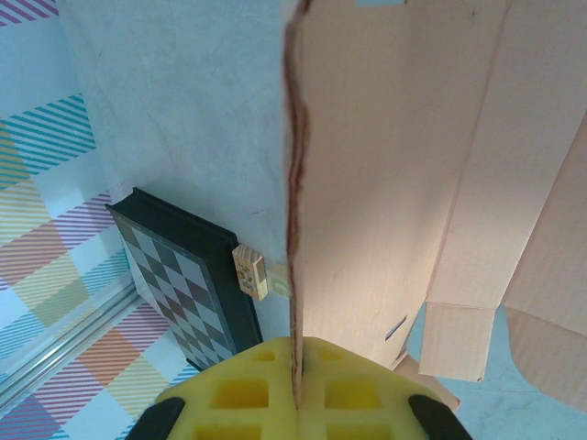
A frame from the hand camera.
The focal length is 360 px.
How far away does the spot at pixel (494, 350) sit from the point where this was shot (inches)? 9.3 inches
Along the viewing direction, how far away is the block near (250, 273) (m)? 0.358 meters
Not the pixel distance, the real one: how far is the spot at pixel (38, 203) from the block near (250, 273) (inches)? 12.5 inches
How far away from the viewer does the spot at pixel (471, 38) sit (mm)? 126 millimeters
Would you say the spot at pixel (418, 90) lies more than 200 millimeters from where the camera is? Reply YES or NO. NO
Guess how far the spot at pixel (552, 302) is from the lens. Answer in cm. 17.2 centimeters
